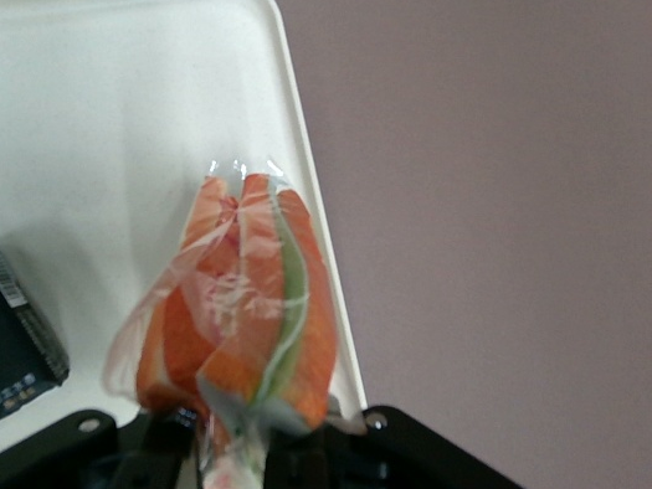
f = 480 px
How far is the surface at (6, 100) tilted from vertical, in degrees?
90

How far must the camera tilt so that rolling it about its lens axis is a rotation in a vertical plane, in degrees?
74

